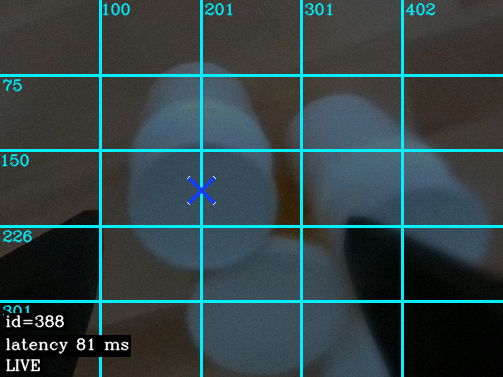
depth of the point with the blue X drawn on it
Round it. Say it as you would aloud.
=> Ten centimetres
